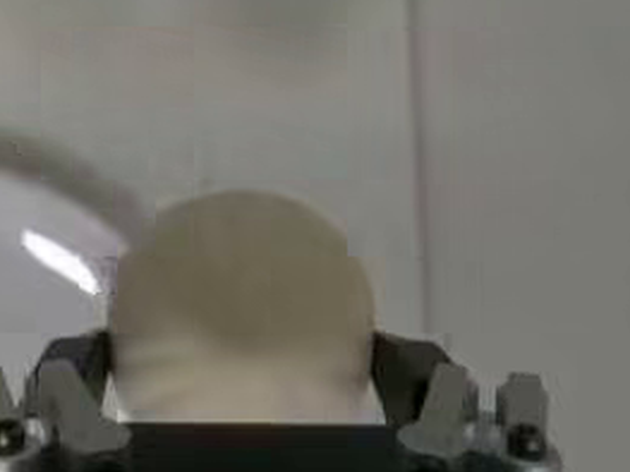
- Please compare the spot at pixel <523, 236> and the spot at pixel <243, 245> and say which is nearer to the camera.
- The spot at pixel <243, 245>.
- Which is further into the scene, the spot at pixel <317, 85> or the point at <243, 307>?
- The spot at pixel <317, 85>.
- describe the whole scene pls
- A blurry close-up shows a rounded beige object between the dark and grey fingers of a gripper. Behind it is a plain pale grey surface with a thin dark line running down it. On the left is part of a curved, light-coloured item with a bright reflection or light on it.
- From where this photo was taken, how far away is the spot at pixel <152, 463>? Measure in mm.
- About 153 millimeters.
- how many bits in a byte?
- Eight bits
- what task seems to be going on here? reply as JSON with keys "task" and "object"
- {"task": "grasping or holding an object with a gripper", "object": "rounded beige item, exact identity unclear"}
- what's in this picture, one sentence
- A gripper's fingers on either side of a smooth, rounded beige object, seen up close against a pale grey background.
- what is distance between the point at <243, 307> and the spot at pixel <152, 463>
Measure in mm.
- About 82 millimeters.
